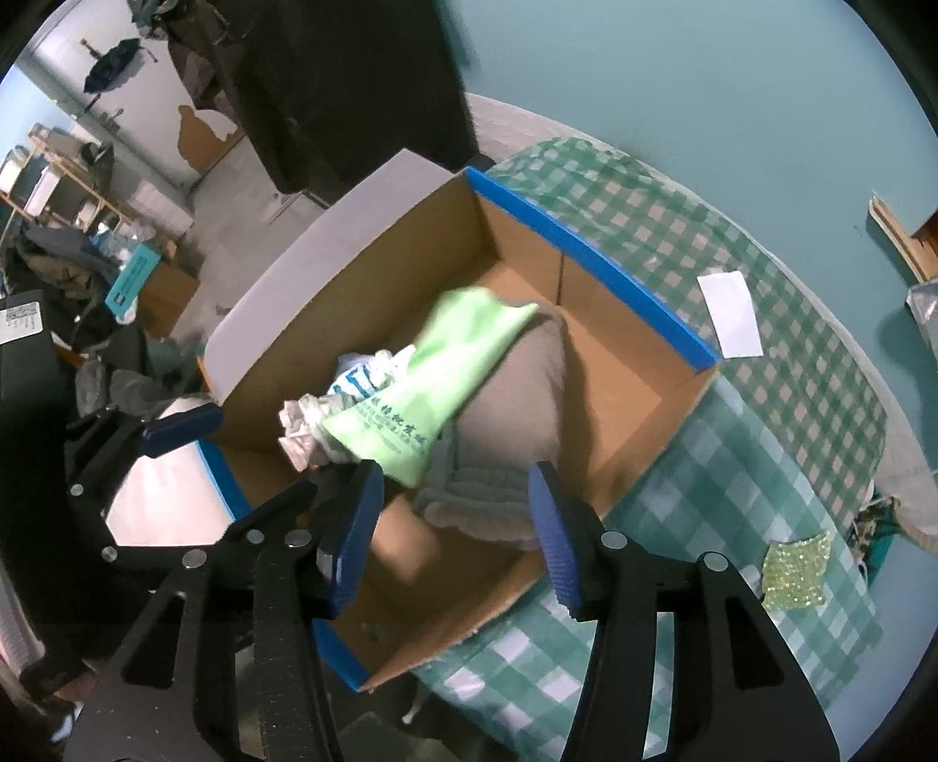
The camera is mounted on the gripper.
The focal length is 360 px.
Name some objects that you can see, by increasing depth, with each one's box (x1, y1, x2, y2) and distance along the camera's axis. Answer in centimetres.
gray folded cloth: [414, 304, 566, 549], 19.5 cm
cardboard box: [204, 152, 718, 689], 25.8 cm
light green plastic bag: [323, 287, 538, 487], 26.6 cm
white paper: [698, 271, 764, 358], 57.0 cm
cardboard box: [138, 262, 199, 339], 132.0 cm

